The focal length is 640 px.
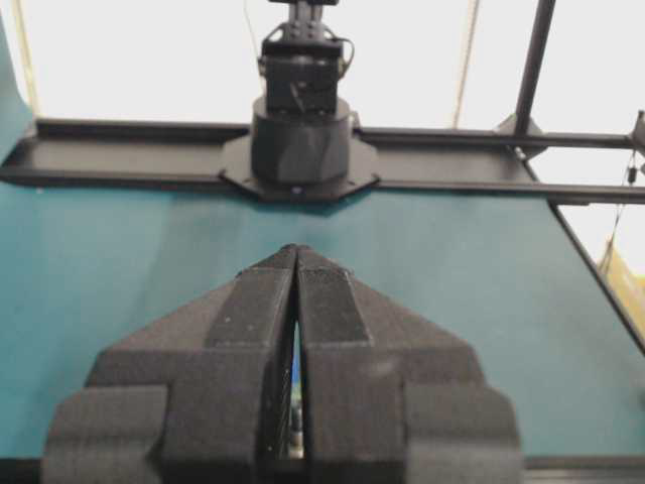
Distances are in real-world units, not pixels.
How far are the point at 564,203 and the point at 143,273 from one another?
46.6 cm

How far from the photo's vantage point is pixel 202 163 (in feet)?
2.52

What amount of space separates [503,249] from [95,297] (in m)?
0.38

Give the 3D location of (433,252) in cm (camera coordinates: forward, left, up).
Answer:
(60.7, -11.6, -1.4)

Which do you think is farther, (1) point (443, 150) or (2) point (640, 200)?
(1) point (443, 150)

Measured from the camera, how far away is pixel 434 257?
1.967 feet

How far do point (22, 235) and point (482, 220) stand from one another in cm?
46.5

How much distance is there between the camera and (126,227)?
647mm

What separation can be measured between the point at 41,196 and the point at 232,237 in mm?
244

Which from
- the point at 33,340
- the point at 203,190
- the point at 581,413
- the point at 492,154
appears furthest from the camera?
the point at 492,154

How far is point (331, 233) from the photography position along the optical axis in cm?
63.7

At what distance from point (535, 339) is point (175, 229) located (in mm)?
354

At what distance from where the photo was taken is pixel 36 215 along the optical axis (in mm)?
674

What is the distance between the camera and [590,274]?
0.58 m

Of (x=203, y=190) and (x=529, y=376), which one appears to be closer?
(x=529, y=376)

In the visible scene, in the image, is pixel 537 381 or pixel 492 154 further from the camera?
pixel 492 154

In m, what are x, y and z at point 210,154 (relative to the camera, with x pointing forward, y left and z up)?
(0.795, 0.125, 0.103)

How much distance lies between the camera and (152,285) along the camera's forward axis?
0.56 metres

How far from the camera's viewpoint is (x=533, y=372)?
1.517 feet

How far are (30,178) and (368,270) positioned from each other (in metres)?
0.41

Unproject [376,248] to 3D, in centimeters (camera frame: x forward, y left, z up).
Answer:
(61.4, -6.3, -1.0)

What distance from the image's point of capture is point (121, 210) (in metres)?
0.68

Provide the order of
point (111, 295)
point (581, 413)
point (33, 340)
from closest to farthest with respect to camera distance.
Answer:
1. point (581, 413)
2. point (33, 340)
3. point (111, 295)
